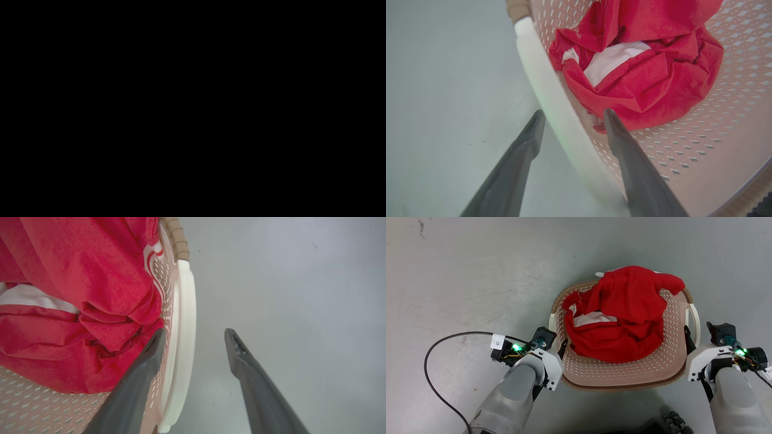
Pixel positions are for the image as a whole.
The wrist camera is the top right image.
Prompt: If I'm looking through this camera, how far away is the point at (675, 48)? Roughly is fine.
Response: 8 in.

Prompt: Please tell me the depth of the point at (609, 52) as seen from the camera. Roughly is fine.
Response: 8 in.

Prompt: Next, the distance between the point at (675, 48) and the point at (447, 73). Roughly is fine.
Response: 13 in.

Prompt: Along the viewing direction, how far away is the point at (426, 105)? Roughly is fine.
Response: 8 in.

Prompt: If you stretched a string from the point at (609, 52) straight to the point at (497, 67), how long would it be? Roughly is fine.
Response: 7 in.

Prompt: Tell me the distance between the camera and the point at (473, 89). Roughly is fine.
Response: 9 in.

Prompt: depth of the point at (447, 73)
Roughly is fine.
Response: 8 in.

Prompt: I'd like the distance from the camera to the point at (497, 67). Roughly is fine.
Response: 9 in.

